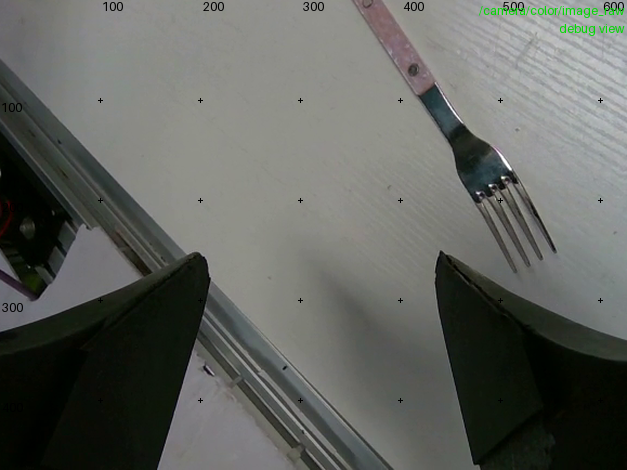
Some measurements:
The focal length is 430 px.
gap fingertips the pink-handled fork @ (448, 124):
113 mm.
